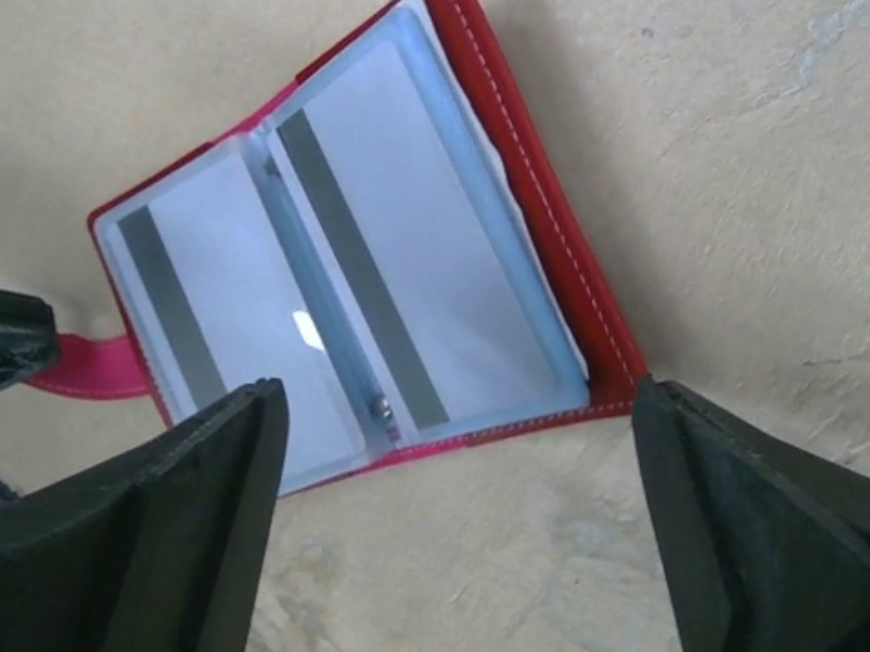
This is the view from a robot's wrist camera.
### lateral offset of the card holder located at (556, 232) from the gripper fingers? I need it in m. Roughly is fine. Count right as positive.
0.02

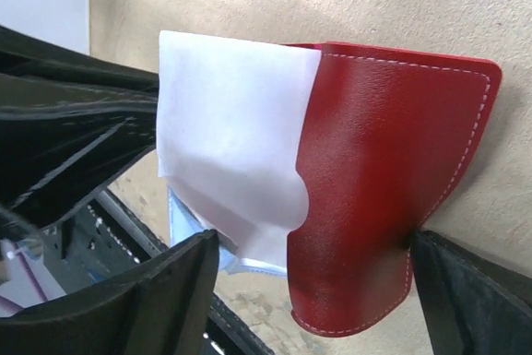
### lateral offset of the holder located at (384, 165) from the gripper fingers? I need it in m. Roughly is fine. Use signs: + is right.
0.02

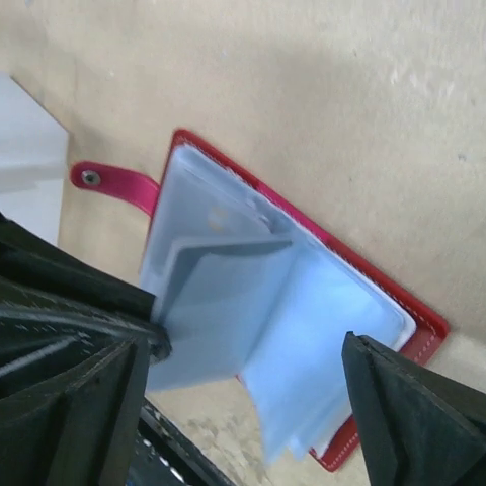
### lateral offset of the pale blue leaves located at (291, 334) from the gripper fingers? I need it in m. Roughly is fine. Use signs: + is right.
0.02

